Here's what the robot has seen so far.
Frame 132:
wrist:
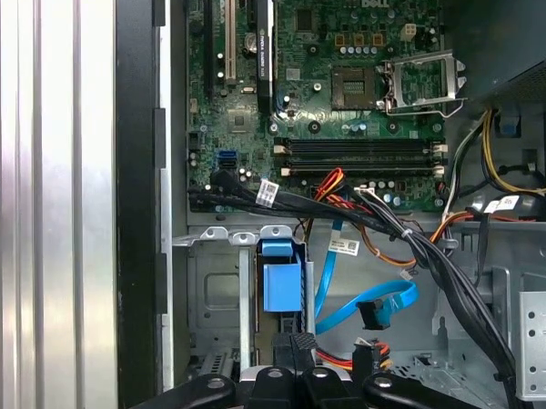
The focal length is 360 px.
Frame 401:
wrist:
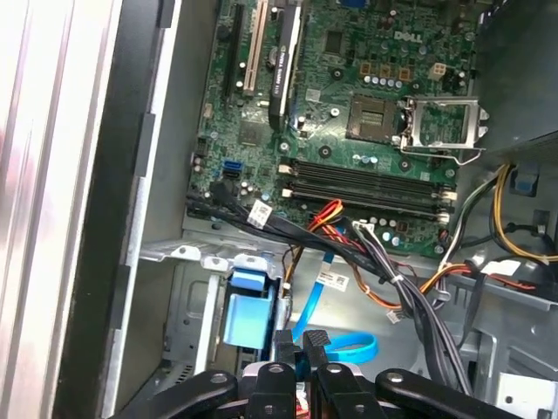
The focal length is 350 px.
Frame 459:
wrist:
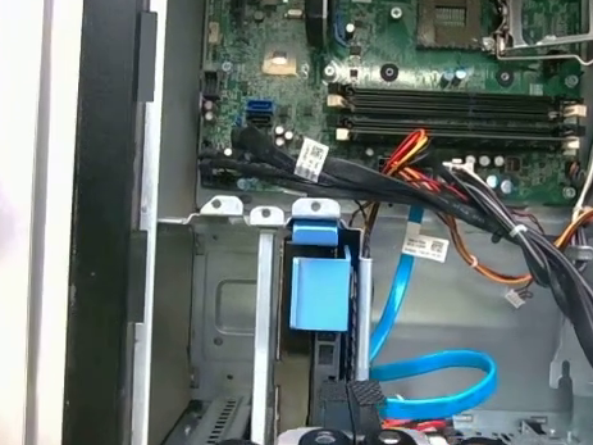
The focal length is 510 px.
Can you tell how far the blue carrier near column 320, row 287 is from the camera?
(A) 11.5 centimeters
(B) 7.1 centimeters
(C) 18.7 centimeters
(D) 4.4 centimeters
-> (C)
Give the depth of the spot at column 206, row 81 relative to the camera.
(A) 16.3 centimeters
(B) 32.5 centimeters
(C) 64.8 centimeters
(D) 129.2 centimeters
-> (B)
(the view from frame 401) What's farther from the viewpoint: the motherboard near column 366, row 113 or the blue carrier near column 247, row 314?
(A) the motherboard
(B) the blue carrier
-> (A)
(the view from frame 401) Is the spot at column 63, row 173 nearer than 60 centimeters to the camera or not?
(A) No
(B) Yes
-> (B)
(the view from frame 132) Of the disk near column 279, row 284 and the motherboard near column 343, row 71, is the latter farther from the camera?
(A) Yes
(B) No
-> (A)
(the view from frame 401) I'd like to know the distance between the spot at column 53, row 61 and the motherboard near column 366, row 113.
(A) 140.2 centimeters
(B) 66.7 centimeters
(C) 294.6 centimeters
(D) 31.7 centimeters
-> (D)
